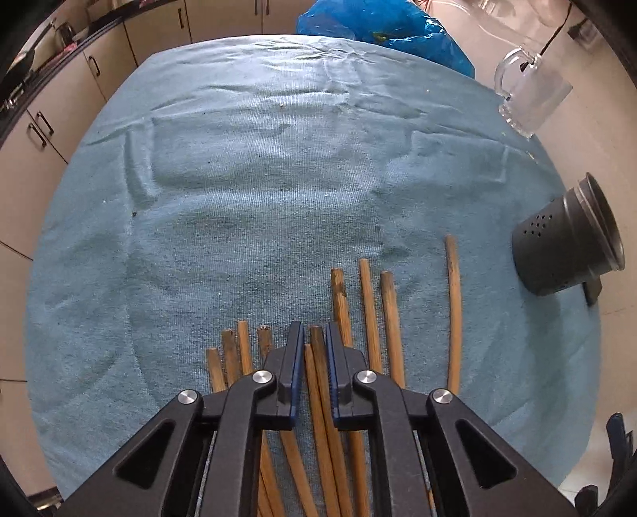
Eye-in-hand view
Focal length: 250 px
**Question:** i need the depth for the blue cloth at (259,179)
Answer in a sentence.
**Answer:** That's 0.156 m.

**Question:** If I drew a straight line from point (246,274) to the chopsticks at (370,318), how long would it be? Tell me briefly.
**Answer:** Roughly 0.074 m.

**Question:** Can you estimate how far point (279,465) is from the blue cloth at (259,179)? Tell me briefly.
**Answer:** About 0.180 m, straight-line.

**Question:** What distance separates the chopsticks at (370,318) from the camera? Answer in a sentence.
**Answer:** Its depth is about 0.133 m.

